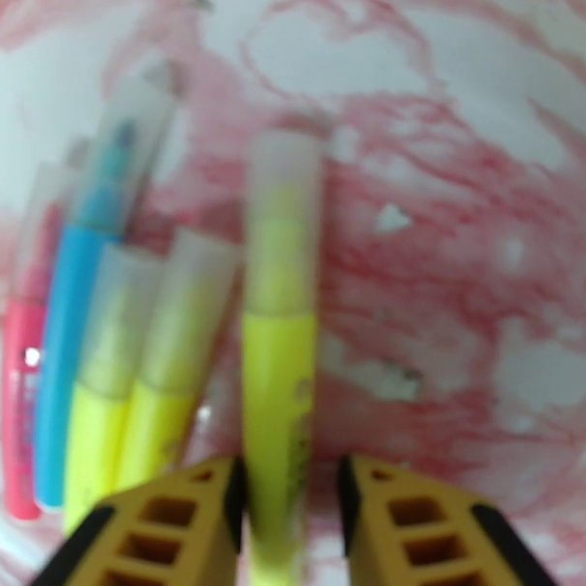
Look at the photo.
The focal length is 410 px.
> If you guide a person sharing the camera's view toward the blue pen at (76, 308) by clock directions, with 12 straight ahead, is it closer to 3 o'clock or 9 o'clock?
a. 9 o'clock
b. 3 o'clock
a. 9 o'clock
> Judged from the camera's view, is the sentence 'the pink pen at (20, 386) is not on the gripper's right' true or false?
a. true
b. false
a. true
